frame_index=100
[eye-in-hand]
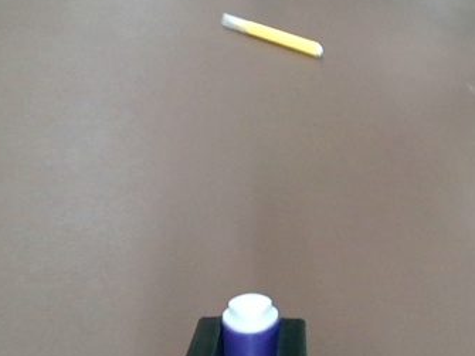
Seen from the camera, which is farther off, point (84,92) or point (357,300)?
point (84,92)

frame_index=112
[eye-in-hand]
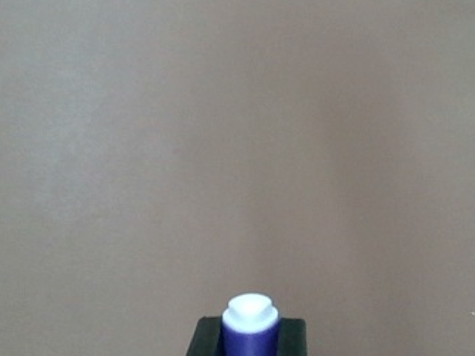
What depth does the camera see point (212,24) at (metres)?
0.555 m

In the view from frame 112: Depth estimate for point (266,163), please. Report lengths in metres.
0.439 m

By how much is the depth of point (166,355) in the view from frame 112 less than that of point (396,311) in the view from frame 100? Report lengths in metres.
0.111 m

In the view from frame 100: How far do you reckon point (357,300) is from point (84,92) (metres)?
0.351 m

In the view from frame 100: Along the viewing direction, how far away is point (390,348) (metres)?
0.423 m

